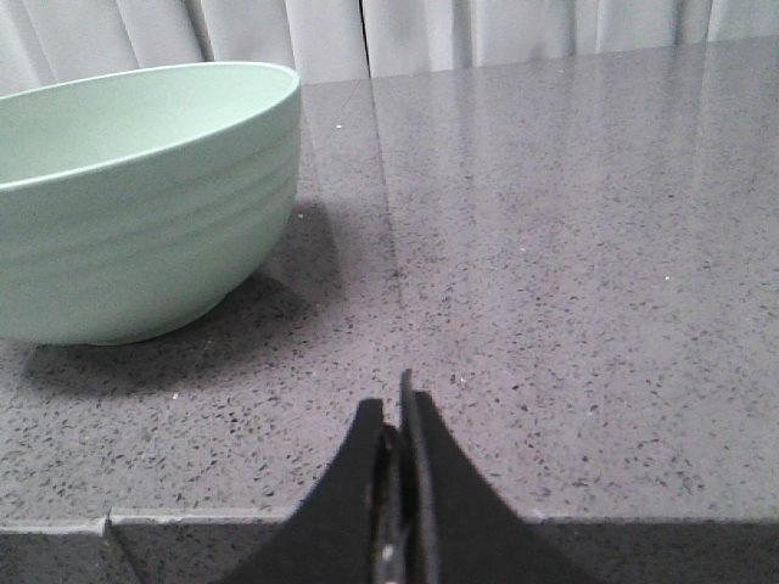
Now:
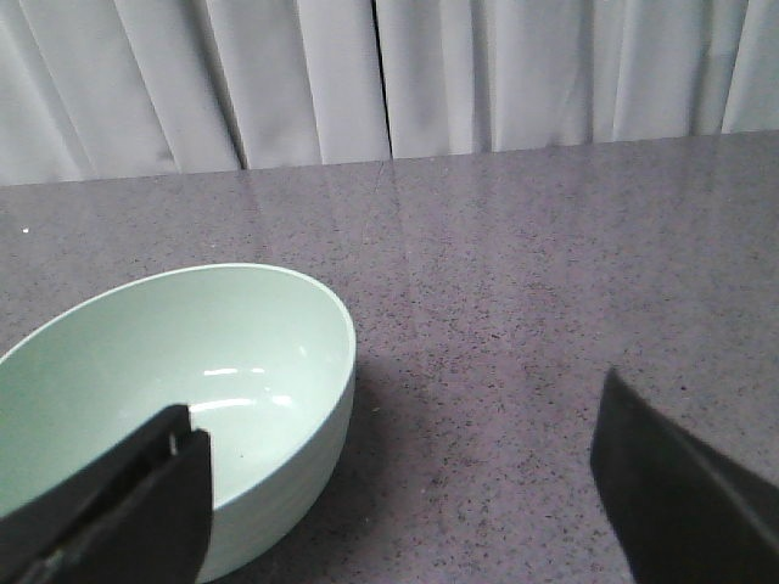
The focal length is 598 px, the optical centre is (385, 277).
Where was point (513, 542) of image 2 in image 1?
[479, 309]
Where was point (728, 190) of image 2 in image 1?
[715, 73]
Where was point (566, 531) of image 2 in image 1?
[539, 298]
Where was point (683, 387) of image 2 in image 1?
[670, 195]
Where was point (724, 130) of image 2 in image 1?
[710, 39]
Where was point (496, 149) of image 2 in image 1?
[477, 64]
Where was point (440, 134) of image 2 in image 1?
[419, 48]
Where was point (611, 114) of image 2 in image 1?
[594, 22]
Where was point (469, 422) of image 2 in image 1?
[436, 234]
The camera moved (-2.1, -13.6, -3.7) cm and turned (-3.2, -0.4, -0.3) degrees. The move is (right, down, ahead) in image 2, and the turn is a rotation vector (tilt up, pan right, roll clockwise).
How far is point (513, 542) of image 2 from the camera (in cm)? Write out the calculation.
Same point in image 1: (479, 309)
Lens distortion: small
Corrected for the turn = (479, 309) rotated by (3.2, 0.4, 0.3) degrees = (483, 276)
Disparity in y = 276 − 542 = -266 px
Pixels from centre = 276 − 277 = -1 px
Depth = (focal length × move down − pixels from centre × move ahead) / disparity = (598 × (-13.6) − (-1) × (-3.7)) / (-266) = (-8132.8 − 3.7) / (-266) = -8136.5 / (-266) = 30.6 cm
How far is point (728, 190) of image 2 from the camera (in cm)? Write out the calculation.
Same point in image 1: (715, 73)
Lens distortion: small
Corrected for the turn = (715, 73) rotated by (3.2, 0.4, 0.3) degrees = (729, 36)
Disparity in y = 36 − 190 = -154 px
Pixels from centre = 36 − 277 = -241 px
Depth = (focal length × move down − pixels from centre × move ahead) / disparity = (598 × (-13.6) − (-241) × (-3.7)) / (-154) = (-8132.8 − 891.7) / (-154) = -9024.5 / (-154) = 58.6 cm
